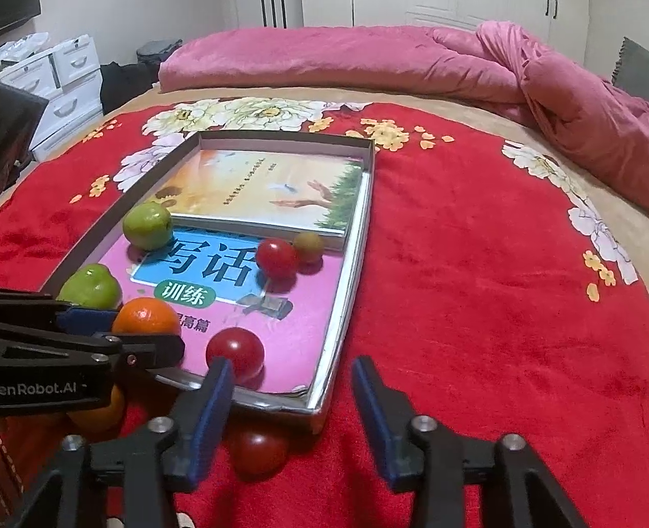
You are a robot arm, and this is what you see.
1. What depth would a depth sensor at the camera report for pixel (91, 304)? (in cm) Roughly is fine. Just the number.
16
2. Which is farther out, pixel (149, 262) or pixel (363, 104)?
pixel (363, 104)
3. is pixel (532, 264) more distant from the lens than pixel (304, 167)
Yes or no?
no
